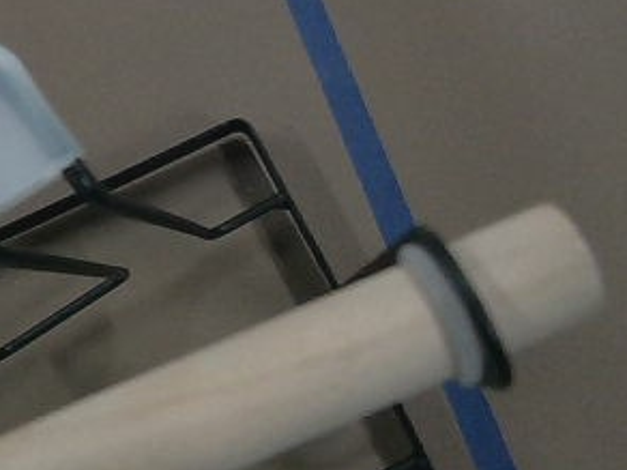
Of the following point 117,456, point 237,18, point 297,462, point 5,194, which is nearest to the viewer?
point 117,456

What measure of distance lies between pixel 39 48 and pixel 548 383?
0.179 meters

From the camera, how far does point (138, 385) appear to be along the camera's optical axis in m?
0.113

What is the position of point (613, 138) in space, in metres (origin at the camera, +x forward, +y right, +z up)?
(0.305, 0.086, 0.029)

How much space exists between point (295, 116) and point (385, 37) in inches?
1.45

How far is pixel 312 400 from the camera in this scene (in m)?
0.112

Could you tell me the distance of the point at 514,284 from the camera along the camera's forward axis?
4.49 inches

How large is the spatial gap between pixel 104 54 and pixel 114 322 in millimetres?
83

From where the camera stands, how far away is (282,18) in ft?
1.000

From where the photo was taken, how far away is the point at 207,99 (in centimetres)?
30.0

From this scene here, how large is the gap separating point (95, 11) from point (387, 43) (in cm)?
9.1

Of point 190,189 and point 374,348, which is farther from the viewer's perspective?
point 190,189

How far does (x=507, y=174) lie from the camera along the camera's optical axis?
0.990 feet

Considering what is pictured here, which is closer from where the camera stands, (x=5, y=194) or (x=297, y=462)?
(x=5, y=194)

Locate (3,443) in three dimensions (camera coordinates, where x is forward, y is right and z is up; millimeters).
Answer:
(112, -35, -24)

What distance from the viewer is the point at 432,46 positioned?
1.003 feet

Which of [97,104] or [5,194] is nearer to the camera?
[5,194]

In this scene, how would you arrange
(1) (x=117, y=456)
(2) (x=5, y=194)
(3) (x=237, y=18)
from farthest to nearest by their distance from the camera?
(3) (x=237, y=18), (2) (x=5, y=194), (1) (x=117, y=456)

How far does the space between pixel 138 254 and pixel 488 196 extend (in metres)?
0.104

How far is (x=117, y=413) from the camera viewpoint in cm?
11.1

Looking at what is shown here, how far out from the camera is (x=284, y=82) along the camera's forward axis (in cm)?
30.2

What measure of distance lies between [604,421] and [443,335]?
0.647 ft

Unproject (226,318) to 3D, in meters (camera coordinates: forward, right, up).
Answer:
(0.291, -0.025, -0.024)
